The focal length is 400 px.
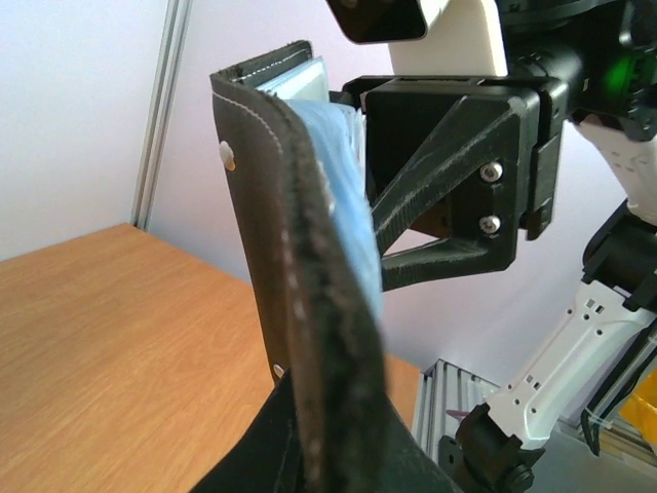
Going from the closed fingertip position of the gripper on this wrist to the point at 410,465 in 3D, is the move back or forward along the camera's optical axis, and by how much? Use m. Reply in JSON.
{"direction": "back", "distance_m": 0.040}

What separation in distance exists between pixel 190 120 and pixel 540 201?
0.788 meters

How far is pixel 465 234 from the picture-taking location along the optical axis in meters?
0.152

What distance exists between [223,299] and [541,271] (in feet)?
1.913

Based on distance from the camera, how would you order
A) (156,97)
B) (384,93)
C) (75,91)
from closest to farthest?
(384,93)
(75,91)
(156,97)

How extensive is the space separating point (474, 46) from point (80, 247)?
0.793 m

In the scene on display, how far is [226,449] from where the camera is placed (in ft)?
1.588

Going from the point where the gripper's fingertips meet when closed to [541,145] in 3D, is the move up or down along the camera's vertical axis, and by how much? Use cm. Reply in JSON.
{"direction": "up", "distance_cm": 6.8}

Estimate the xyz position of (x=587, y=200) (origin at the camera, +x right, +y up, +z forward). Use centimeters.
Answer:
(43.7, 7.1, 66.3)

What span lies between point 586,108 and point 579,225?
53.4 cm

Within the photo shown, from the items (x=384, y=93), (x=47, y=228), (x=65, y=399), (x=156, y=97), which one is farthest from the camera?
(x=156, y=97)

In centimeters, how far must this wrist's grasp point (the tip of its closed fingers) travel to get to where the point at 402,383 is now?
67.1

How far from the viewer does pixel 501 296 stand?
0.747 m

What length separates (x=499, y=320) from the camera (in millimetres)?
762

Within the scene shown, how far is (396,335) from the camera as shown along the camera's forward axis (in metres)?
0.822

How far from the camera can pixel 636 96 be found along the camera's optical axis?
0.208 metres

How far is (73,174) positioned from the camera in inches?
27.71

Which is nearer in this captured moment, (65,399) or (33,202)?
(65,399)

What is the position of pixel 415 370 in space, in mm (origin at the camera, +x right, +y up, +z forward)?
(171, -241, 761)

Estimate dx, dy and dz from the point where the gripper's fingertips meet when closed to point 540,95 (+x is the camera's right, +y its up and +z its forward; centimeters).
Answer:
(7.2, 8.4, 4.0)

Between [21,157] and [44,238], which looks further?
[44,238]

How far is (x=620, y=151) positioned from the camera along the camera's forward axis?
0.289m

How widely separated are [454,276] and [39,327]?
608 millimetres

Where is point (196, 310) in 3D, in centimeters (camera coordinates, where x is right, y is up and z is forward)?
(-22.4, -11.7, 69.8)

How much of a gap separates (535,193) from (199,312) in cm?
63.7

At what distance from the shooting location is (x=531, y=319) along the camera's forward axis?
745mm

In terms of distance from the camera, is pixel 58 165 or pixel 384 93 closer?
pixel 384 93
